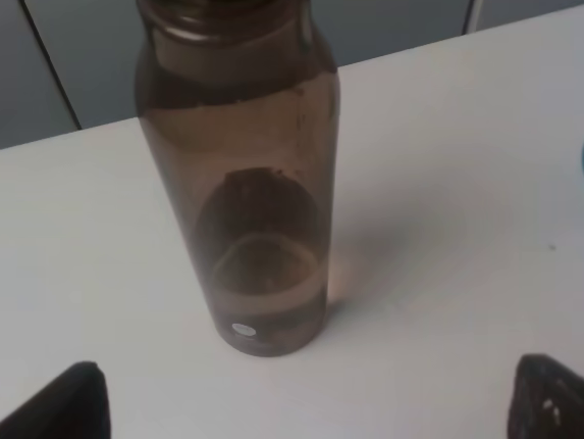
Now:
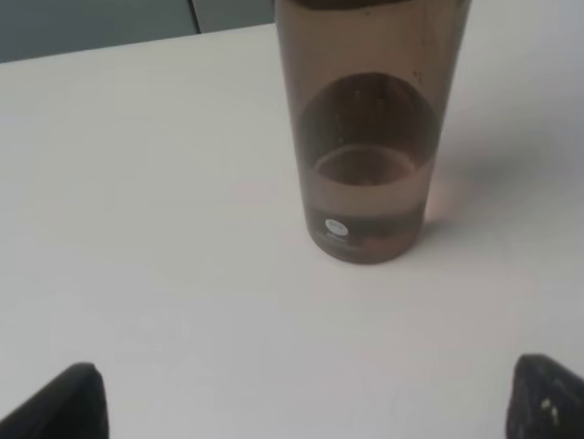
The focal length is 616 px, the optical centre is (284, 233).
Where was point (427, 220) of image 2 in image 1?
[330, 301]
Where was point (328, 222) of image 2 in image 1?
[235, 325]
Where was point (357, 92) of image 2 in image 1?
[247, 215]
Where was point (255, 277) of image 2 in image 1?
[168, 387]
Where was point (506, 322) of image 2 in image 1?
[419, 392]
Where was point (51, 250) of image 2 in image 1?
out of view
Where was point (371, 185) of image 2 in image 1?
[273, 289]
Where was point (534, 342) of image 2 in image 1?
[448, 409]
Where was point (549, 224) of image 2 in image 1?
[443, 286]
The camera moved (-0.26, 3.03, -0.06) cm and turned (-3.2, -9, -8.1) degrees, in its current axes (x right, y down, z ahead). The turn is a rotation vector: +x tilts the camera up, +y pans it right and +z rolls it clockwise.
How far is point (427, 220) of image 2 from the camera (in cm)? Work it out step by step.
Match in image 1: (330, 301)
Lens distortion: small
Without the rotation = (330, 301) rotated by (3.2, 9, 8.1) degrees = (421, 280)
Disparity in y = 280 - 220 = 60 px
Pixels from centre = 280 - 233 = 47 px
Depth = (focal length * move down - pixels from centre * move ahead) / disparity = (616 * 3.03 - 47 * (-0.06)) / 60 = (1866.48 - (-2.82)) / 60 = 1869.3 / 60 = 31.2 cm
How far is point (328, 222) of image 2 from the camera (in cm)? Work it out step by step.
Match in image 1: (235, 325)
Lens distortion: small
Without the rotation = (235, 325) rotated by (3.2, 9, 8.1) degrees = (322, 289)
Disparity in y = 289 - 222 = 67 px
Pixels from centre = 289 - 233 = 56 px
Depth = (focal length * move down - pixels from centre * move ahead) / disparity = (616 * 3.03 - 56 * (-0.06)) / 67 = (1866.48 - (-3.36)) / 67 = 1869.84 / 67 = 27.9 cm
